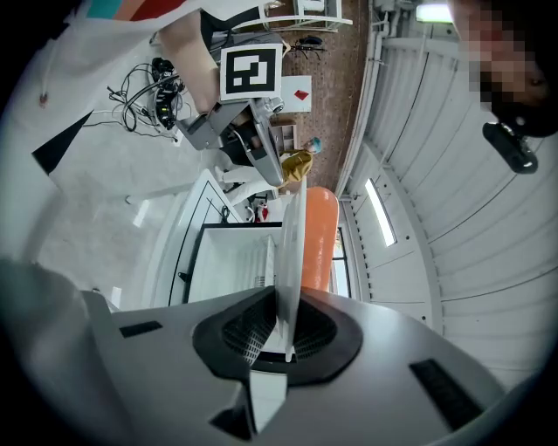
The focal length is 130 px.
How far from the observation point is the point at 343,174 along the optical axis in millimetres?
2847

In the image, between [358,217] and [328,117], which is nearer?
[328,117]

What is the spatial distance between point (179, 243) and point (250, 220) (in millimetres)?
2851

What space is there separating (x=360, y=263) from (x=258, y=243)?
316.6 centimetres

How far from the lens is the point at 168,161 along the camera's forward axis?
99.6 centimetres

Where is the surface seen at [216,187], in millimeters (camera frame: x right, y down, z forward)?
(-328, -186, 638)

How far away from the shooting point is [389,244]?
1.483 m

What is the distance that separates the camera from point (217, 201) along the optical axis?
2.119ft

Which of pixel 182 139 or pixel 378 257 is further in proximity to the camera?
pixel 378 257

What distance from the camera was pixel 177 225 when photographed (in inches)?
16.28

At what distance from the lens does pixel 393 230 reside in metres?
1.446

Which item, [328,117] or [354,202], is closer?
[328,117]

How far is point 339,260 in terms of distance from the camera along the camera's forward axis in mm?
3243

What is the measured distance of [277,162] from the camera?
0.191 metres

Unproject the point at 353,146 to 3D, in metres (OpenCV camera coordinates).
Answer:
(1.492, -1.544, 2.219)

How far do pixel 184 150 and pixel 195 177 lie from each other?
34.4 centimetres

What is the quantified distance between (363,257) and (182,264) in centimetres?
349.0

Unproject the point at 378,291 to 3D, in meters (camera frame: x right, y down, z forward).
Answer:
(1.994, 1.379, 2.110)

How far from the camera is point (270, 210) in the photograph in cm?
337.7

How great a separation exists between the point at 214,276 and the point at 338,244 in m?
3.552

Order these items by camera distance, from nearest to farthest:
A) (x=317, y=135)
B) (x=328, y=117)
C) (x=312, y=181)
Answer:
(x=328, y=117)
(x=317, y=135)
(x=312, y=181)

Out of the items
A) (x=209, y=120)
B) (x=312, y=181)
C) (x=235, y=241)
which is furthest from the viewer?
(x=312, y=181)

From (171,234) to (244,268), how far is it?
0.334m
